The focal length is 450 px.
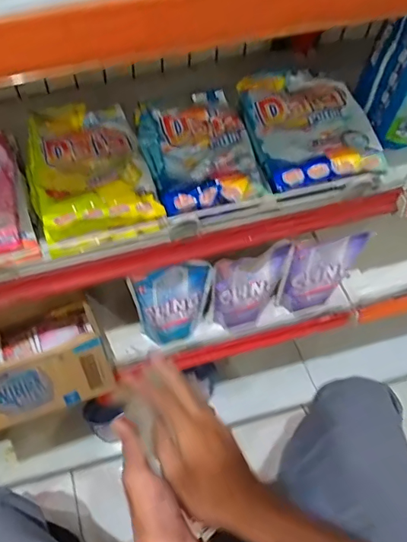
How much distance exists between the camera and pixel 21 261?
545mm

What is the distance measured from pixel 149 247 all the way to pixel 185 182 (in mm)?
93

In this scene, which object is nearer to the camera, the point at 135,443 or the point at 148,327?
the point at 135,443

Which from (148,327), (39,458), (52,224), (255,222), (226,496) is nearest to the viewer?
(226,496)

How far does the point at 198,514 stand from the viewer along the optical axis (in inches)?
15.11

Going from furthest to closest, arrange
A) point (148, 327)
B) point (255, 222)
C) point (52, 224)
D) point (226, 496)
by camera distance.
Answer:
point (148, 327), point (255, 222), point (52, 224), point (226, 496)

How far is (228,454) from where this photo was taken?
40.6 centimetres

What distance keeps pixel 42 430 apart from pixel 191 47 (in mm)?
875

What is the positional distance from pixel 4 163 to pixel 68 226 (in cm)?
14.0

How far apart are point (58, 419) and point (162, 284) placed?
0.541m

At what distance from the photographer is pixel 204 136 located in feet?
2.065

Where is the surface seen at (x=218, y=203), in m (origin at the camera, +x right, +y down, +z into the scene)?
(0.017, -0.083, 0.578)

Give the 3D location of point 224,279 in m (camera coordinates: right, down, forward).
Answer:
(0.029, 0.014, 0.689)

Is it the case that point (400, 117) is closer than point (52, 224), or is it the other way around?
point (52, 224)

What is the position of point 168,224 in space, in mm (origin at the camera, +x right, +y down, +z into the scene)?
(-45, -57, 574)

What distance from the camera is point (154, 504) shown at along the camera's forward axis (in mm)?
364

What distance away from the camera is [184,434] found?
1.335ft

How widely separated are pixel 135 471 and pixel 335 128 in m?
0.497

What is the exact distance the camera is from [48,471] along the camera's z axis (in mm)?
992

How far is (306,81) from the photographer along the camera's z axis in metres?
0.701

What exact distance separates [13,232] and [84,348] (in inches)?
7.34

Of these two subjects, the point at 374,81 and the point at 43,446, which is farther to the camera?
the point at 43,446

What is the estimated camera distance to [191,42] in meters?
0.405
